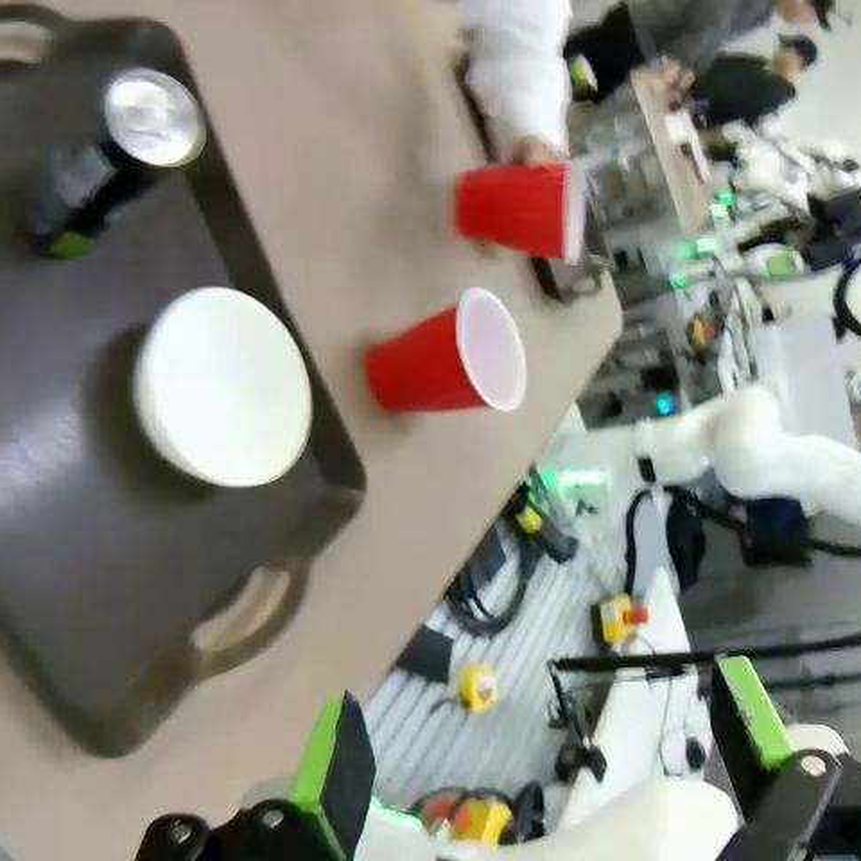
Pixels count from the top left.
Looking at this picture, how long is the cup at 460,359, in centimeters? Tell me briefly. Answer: Maybe 13.4 cm.
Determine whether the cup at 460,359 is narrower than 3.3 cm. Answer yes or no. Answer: No
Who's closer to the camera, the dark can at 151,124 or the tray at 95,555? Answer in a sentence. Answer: The dark can is closer.
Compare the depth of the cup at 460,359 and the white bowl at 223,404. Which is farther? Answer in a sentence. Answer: The cup is farther.
